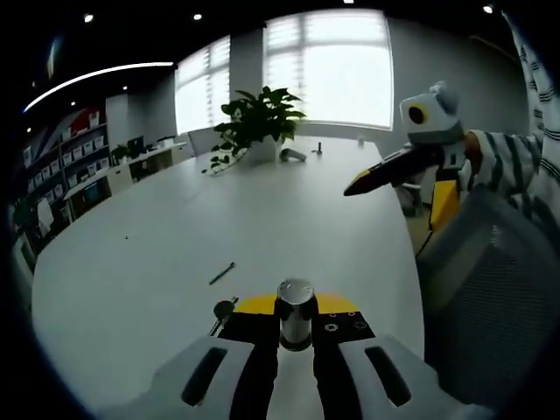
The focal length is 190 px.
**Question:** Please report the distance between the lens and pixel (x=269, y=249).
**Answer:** ~298 mm

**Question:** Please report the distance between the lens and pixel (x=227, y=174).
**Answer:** ~677 mm

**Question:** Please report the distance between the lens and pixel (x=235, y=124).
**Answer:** ~717 mm

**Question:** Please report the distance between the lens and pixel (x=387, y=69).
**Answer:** ~1519 mm

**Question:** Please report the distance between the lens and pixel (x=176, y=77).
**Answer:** ~2693 mm

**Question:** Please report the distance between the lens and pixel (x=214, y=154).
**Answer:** ~1126 mm

